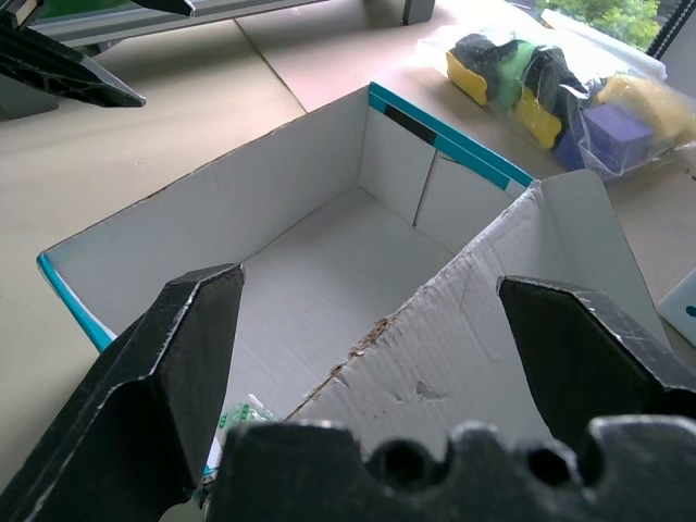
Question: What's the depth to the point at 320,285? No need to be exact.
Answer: 299 mm

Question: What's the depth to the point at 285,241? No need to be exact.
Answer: 320 mm

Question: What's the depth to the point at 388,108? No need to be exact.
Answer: 296 mm

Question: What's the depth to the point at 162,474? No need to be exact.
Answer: 64 mm

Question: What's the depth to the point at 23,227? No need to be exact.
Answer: 289 mm

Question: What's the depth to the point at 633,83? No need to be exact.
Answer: 419 mm

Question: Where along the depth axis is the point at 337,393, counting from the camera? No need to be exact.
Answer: 130 mm

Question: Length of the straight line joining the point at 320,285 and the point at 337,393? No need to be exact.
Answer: 172 mm

